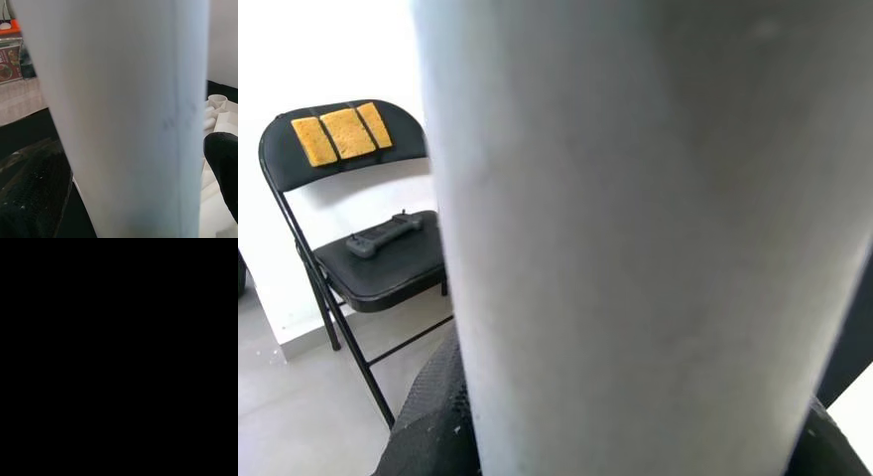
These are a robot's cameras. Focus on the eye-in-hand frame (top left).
I'd like the distance from the camera to the spot at pixel (229,203). Use centimetres.
approx. 7.8 centimeters

What is the depth value of the spot at pixel (82,101)? Use centimetres.
approx. 6.2 centimeters

Could you estimate how far the spot at pixel (236,160) is from the camera? Use centimetres.
approx. 7.2 centimeters

Please identify which of the spot at pixel (7,87) and the spot at pixel (48,202) is nearest the camera.
the spot at pixel (48,202)

